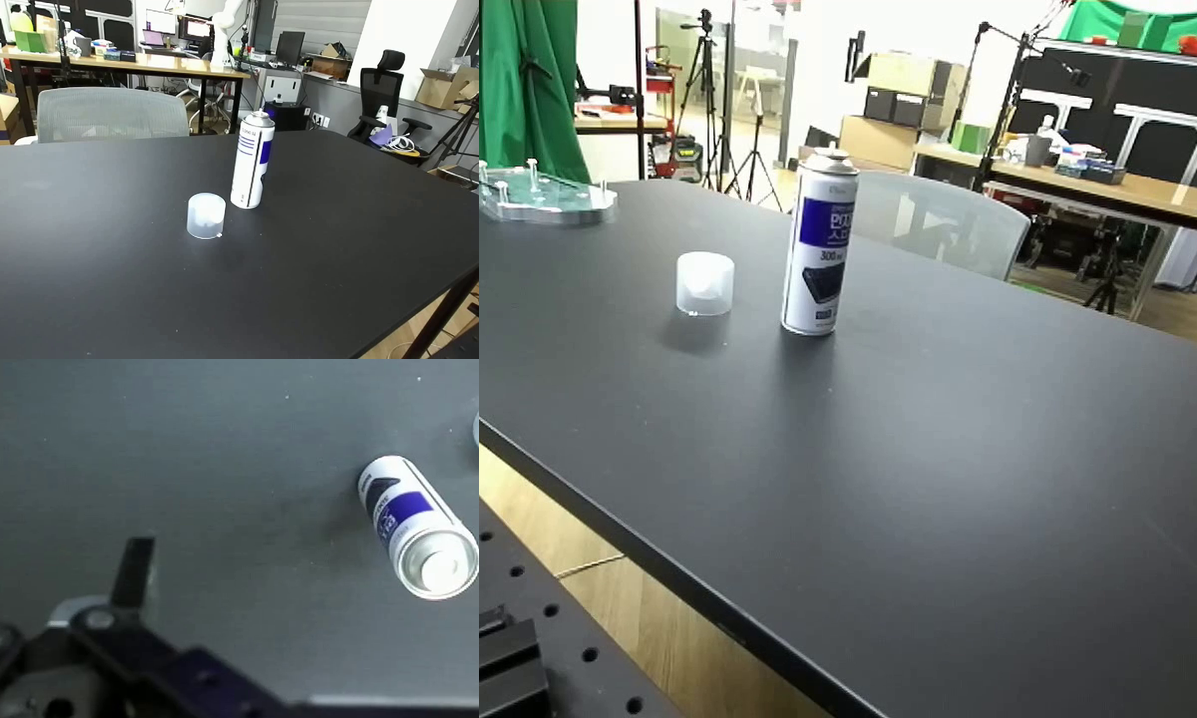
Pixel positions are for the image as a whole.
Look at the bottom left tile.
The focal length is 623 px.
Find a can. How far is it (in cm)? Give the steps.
Position in the image: (414, 525)
Opposite edges: (387, 547), (447, 506)
Apparent size = sqrt((447 - 387)^2 + (547 - 506)^2) = 73 px
Actual size ≈ 5.6 cm
Distance = focal length * actual size / apparent size = 623 * 5.6 / 73 = 47.8 cm
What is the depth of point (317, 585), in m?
0.66
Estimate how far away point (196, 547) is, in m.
0.65
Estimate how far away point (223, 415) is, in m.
0.60
